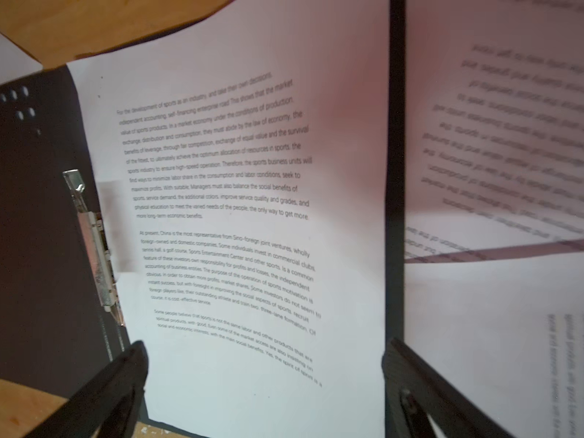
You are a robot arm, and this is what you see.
Give the depth of the spot at <99, 312> relative to the camera. (Unit: inches) Roughly is fine. Use a full sentence.
Answer: The distance from the camera to the spot at <99, 312> is 8 inches.
Compute the depth of the spot at <475, 345> in camera coordinates. (Unit: inches) Roughly is fine. Use a full sentence.
Answer: In camera coordinates, the spot at <475, 345> has a depth of 6 inches.
Say the depth of the spot at <302, 330>. (Unit: inches) Roughly is fine. Use a full sentence.
Answer: The picture puts the spot at <302, 330> at a depth of 7 inches.
For my depth test, please say which of the spot at <34, 362> and the spot at <395, 91> is the farther object. Use a full sentence.
Answer: Depth comparison of the spot at <34, 362> and the spot at <395, 91>: the farther is the spot at <34, 362>.
What's the range from the camera to the spot at <427, 180>? (Unit: inches) Roughly is fine. Use a full sentence.
Answer: The spot at <427, 180> appears at a camera distance of 5 inches.
How much distance separates the camera from the spot at <292, 81>? (Unit: inches) Roughly is fine. Use a full sentence.
Answer: The spot at <292, 81> sits 5 inches from the camera.
Can you estimate how far the spot at <395, 91> is from the spot at <292, 81>? (Unit: inches) Roughly is fine. Use a full sentence.
Answer: As the crow flies, the spot at <292, 81> to the spot at <395, 91> is 2 inches.
Measure the spot at <427, 180> to the spot at <475, 345>, straight line. (Unit: inches) Roughly is fine. Use a full sentence.
Answer: The estimated distance from the spot at <475, 345> to the spot at <427, 180> is 4 inches.
